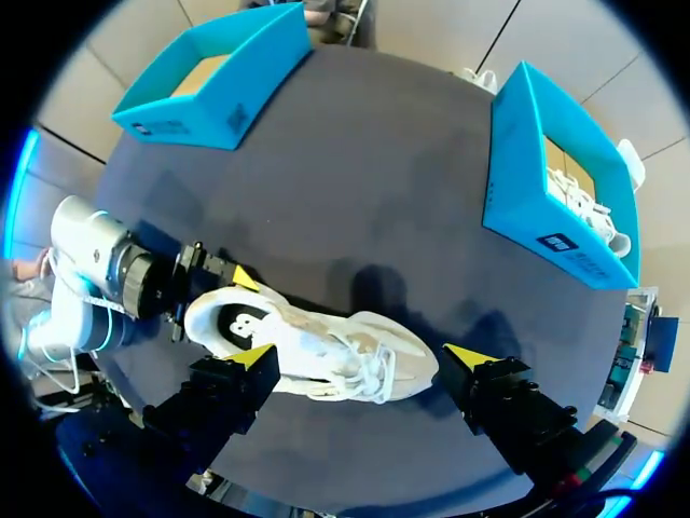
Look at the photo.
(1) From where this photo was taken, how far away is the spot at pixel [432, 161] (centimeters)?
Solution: About 30.8 centimeters
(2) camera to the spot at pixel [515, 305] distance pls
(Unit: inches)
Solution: About 11.7 inches
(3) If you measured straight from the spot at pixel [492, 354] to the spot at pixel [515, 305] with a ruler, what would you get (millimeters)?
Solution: About 86 millimeters
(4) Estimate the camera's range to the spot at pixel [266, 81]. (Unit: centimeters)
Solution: About 26.9 centimeters
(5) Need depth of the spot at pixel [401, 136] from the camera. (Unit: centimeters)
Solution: About 31.0 centimeters
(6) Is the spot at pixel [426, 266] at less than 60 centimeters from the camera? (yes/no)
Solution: Yes
